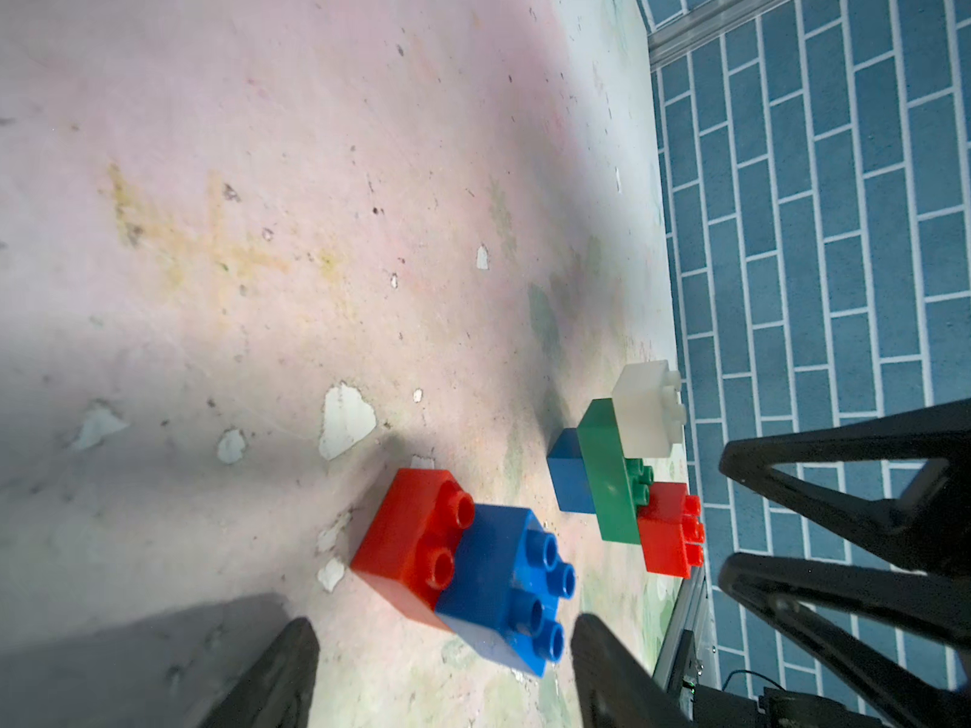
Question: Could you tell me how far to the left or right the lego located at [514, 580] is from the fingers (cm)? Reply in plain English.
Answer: The side-to-side move that centers the gripper on the lego located at [514, 580] is 1.8 cm to the right.

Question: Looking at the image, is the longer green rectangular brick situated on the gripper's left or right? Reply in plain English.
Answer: In the photo, the longer green rectangular brick is found to the right of the gripper.

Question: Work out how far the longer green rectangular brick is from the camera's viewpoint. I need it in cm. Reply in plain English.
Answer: The longer green rectangular brick is at a depth of 19.3 cm.

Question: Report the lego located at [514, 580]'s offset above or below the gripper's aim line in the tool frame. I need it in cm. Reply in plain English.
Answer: The up/down offset of the lego located at [514, 580] from the tool axis, in the gripper's own frame, is 0.3 cm up.

